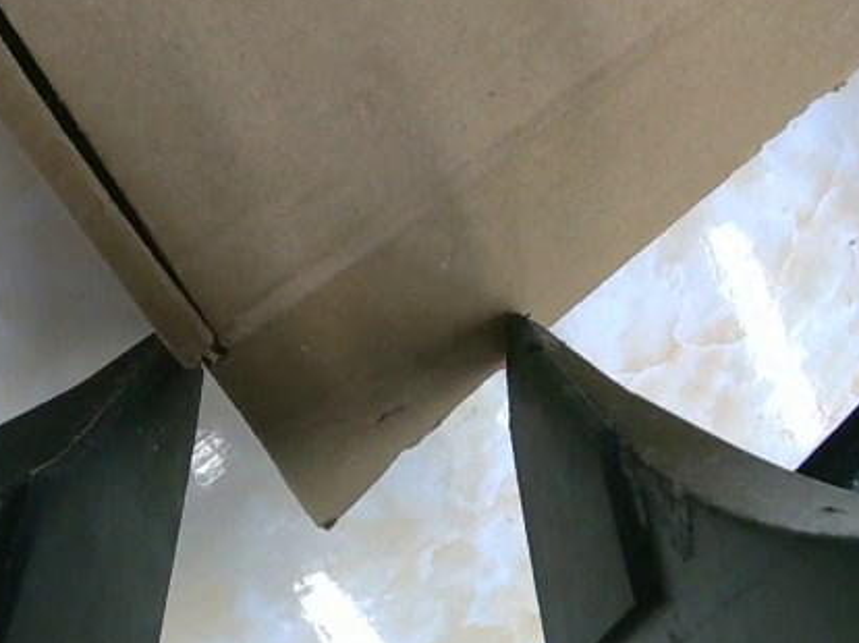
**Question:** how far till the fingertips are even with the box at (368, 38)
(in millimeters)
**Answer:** 10 mm

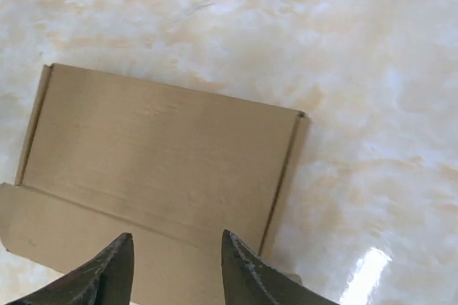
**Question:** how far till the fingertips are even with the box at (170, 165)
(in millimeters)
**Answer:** 69 mm

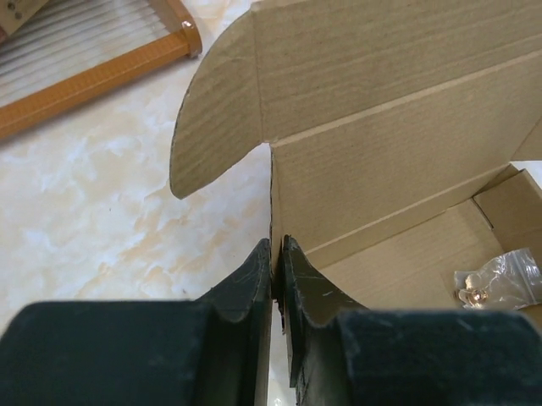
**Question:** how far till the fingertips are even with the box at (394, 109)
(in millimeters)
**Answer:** 35 mm

